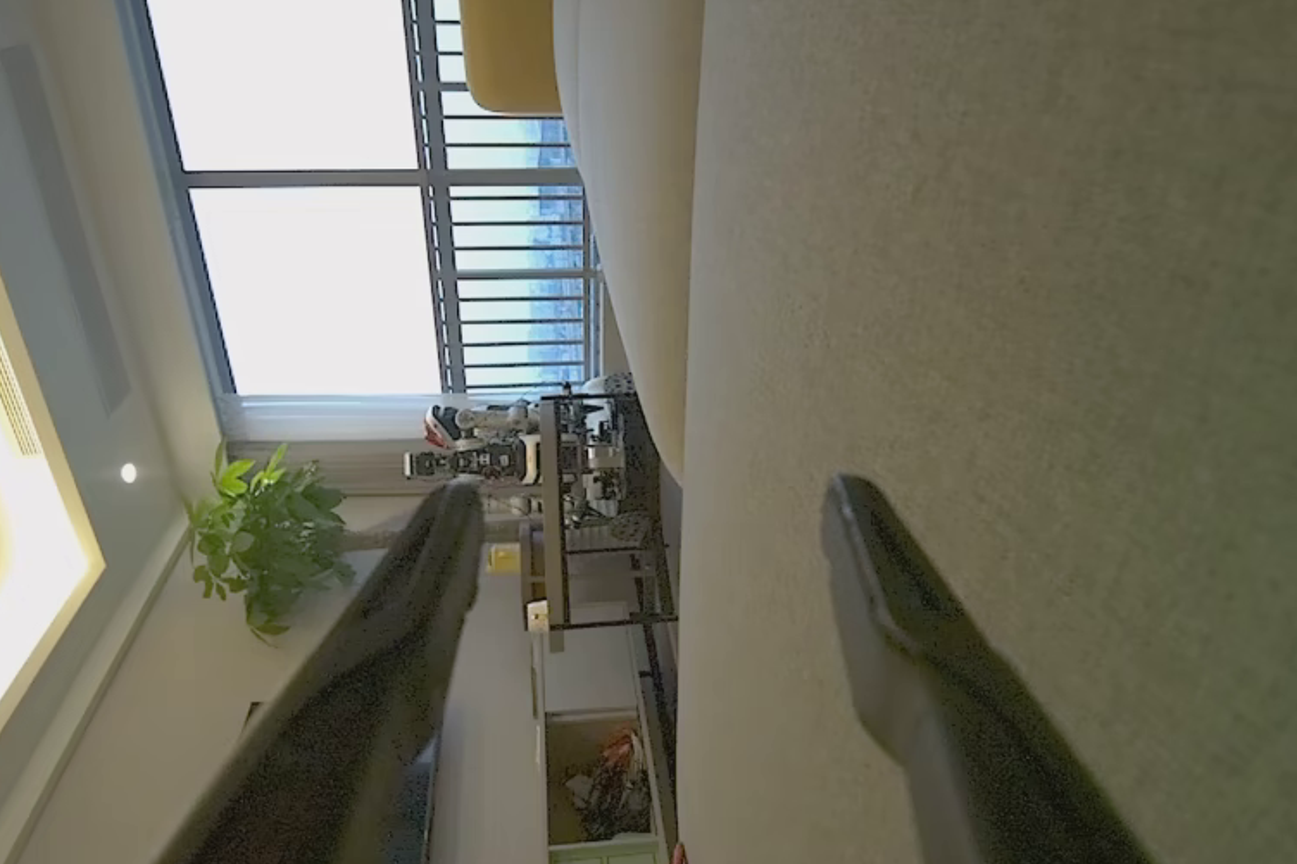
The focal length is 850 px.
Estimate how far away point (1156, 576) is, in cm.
13.3
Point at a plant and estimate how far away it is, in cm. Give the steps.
Position in the image: (264, 537)
Endpoints: (197, 581), (322, 483)
Apparent size = sqrt((322 - 197)^2 + (581 - 483)^2) = 159 px
Real size: about 67.9 cm
Depth = focal length * real size / apparent size = 850 * 67.9 / 159 = 363.0 cm
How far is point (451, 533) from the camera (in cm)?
9.9
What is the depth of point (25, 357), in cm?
288.6
